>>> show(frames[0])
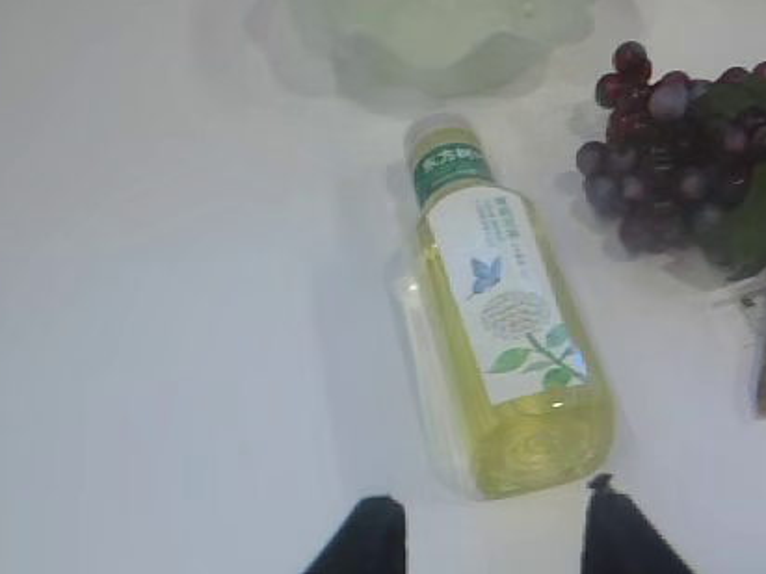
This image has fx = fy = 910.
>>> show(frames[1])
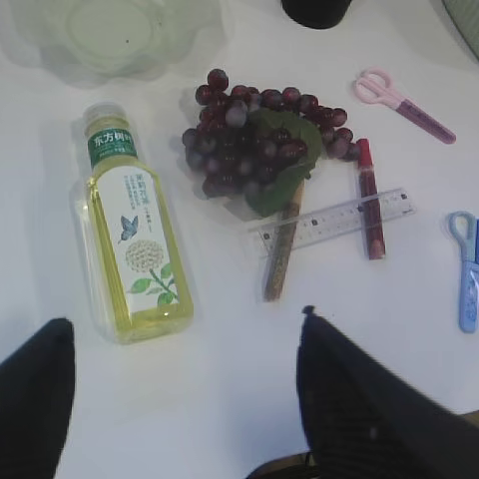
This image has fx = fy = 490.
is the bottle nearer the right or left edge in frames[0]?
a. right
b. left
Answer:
a. right
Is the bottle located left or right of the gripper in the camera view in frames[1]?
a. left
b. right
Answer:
a. left
